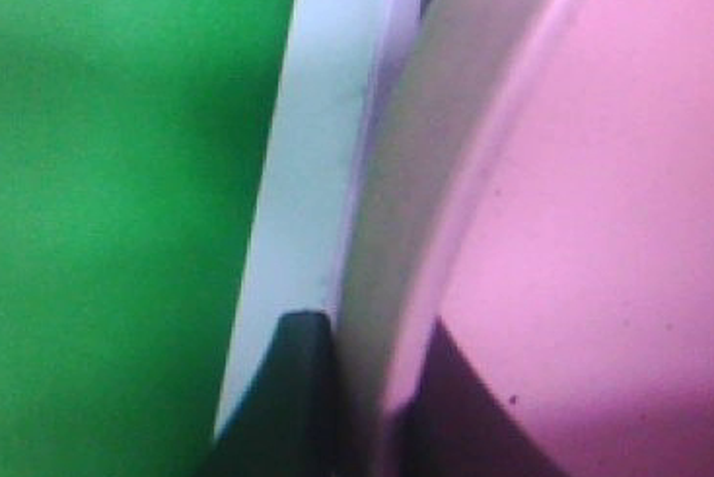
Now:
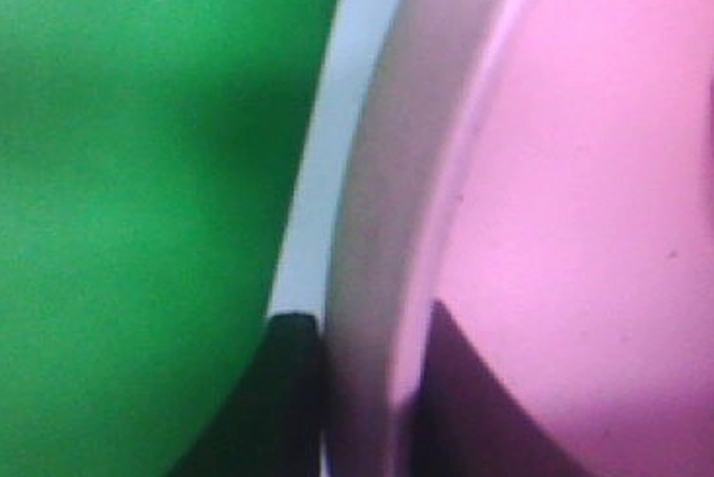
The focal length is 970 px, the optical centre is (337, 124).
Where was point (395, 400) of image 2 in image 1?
moved
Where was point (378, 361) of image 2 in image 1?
moved
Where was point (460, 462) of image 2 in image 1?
on the gripper
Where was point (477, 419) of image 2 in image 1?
on the gripper
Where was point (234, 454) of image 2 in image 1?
on the gripper
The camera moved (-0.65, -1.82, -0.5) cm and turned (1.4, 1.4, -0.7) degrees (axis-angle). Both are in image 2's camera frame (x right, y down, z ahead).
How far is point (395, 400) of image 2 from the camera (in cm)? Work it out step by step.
In image 1: it moved, so can't triangulate
Estimated depth ~ 9.7 cm
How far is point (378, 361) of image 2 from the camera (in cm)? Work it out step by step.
In image 1: it moved, so can't triangulate
Estimated depth ~ 9.7 cm
